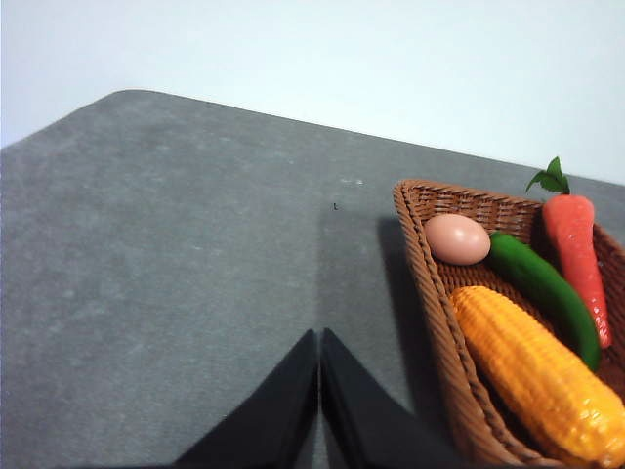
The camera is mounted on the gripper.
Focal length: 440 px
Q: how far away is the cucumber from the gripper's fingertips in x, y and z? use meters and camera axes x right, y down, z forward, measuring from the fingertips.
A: 0.178, 0.013, 0.235
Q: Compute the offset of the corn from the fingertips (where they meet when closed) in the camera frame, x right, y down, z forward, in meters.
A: 0.119, 0.044, 0.117
